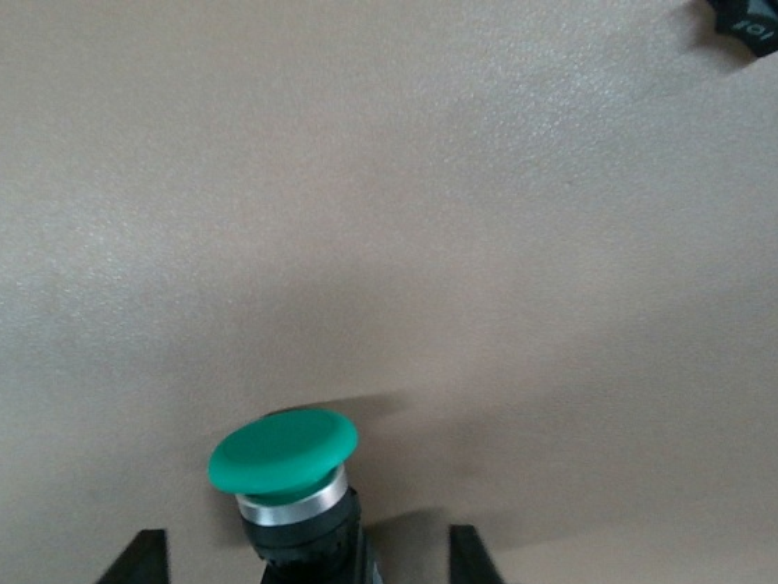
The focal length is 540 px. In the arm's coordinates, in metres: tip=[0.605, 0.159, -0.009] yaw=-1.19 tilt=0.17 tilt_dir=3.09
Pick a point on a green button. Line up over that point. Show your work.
Green button: pixel (281, 453)
Going straight down, the gripper lands at: (310, 544)
Gap right in the picture: about -0.003 m
Gap up in the picture: about 0.041 m
Picture right, in the arm's axes = (cos(yaw), sin(yaw)) = (cos(-1.19), sin(-1.19)) = (0.372, -0.928)
Picture up, in the arm's axes = (-sin(yaw), cos(yaw)) = (0.928, 0.372)
Move = gap right * picture right + gap up * picture up = -0.003 * (0.372, -0.928) + 0.041 * (0.928, 0.372) = (0.037, 0.018) m
Target = tip + move = (0.605, 0.159) + (0.037, 0.018) = (0.642, 0.177) m
Distance to move = sqrt(0.037^2 + 0.018^2) = 0.041 m
Lined up already (within 0.02 m)? 0.041 >= 0.02, so no
